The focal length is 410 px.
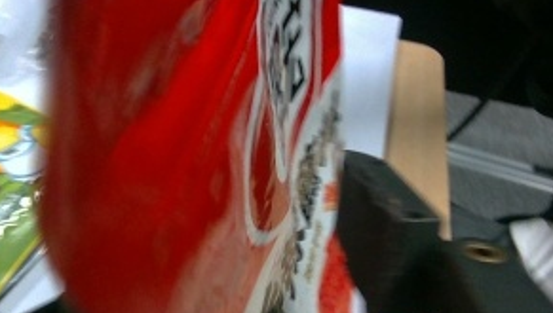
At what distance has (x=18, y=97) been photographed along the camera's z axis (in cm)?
30.4

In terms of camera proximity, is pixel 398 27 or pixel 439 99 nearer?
pixel 439 99

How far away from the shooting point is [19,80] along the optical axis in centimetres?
32.0

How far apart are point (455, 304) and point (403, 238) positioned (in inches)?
0.58

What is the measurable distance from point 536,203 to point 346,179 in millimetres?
1341

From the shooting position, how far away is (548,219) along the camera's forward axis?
37.3 cm

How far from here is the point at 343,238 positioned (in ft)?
0.33

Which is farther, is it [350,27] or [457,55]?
[457,55]

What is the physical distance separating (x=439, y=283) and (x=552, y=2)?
34.8 cm

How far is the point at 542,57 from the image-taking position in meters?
0.37

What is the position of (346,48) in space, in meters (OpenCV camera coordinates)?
(0.068, -0.107, 0.421)

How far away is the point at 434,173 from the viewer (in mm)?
332

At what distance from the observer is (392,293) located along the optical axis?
8.2 cm

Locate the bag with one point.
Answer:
(215, 179)

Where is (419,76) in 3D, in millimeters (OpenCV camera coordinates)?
(142, -80, 433)

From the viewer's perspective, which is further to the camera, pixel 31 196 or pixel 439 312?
pixel 31 196

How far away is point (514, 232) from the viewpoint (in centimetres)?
35.2

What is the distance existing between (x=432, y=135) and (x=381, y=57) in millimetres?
97
